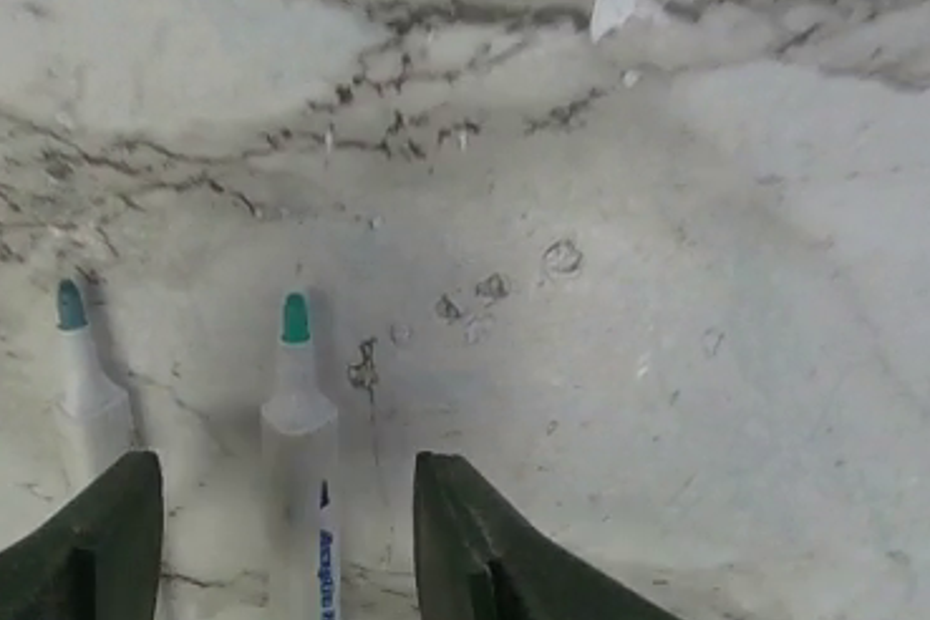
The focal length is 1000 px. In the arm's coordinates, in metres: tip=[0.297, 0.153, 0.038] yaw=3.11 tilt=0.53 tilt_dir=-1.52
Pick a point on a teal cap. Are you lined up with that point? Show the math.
Teal cap: at (293, 321)
Where the gripper would land: (297, 422)
Offset right in the picture: about 0.000 m
Offset up in the picture: about 0.018 m
Picture right, in the arm's axes = (cos(yaw), sin(yaw)) = (cos(3.11), sin(3.11)) = (-1.000, 0.032)
Picture up, in the arm's axes = (-sin(yaw), cos(yaw)) = (-0.032, -1.000)
Move = offset right * picture right + offset up * picture up = 0.000 * (-1.000, 0.032) + 0.018 * (-0.032, -1.000) = (-0.001, -0.018) m
New position = tip + move = (0.297, 0.153) + (-0.001, -0.018) = (0.296, 0.135) m
Length of the move = sqrt((-0.001)^2 + (-0.018)^2) = 0.018 m
Lined up (within 0.02 m)? 0.018 < 0.02, so yes
